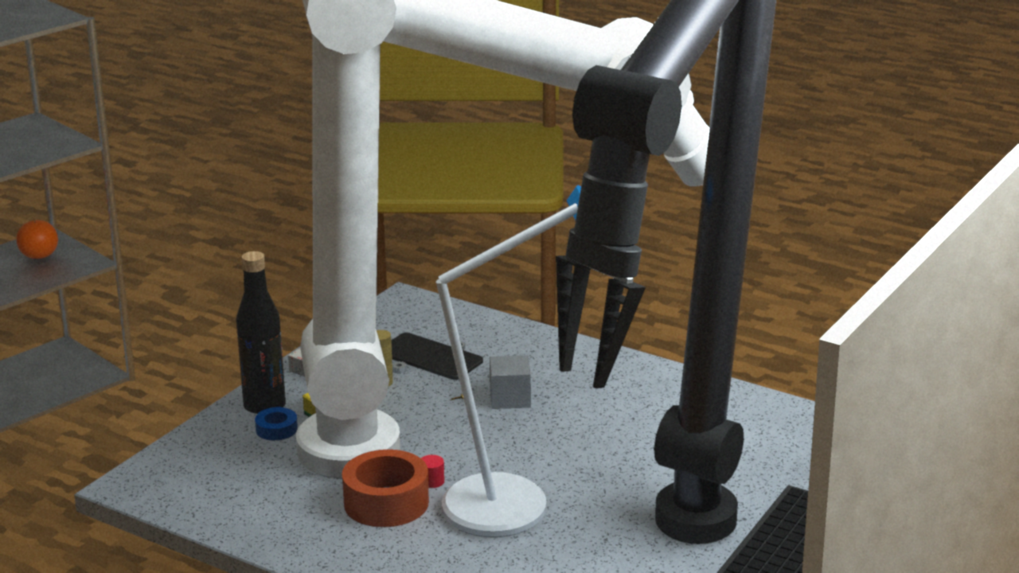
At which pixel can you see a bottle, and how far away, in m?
[259,341], 2.570 m

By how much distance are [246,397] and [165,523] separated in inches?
11.36

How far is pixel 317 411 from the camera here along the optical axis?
248.4 cm

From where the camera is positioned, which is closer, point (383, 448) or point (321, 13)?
point (321, 13)

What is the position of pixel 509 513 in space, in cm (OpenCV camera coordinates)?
(0.1, 28.6, 236.1)

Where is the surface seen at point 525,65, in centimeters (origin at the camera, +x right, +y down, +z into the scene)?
(1.9, -26.7, 226.8)

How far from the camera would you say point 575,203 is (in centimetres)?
224.1

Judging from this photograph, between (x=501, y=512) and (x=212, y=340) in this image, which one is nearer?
(x=501, y=512)

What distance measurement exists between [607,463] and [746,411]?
9.45 inches

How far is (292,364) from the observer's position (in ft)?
8.92

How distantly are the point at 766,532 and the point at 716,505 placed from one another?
0.07 metres

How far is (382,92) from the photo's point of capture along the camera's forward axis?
13.178 ft

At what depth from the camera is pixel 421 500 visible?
238.2 centimetres

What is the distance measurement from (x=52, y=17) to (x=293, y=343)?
2.992 feet

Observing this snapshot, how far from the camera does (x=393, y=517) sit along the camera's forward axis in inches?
93.04

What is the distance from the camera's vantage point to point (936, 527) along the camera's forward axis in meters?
2.13

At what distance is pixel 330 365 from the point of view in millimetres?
2400

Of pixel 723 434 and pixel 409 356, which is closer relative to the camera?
pixel 723 434
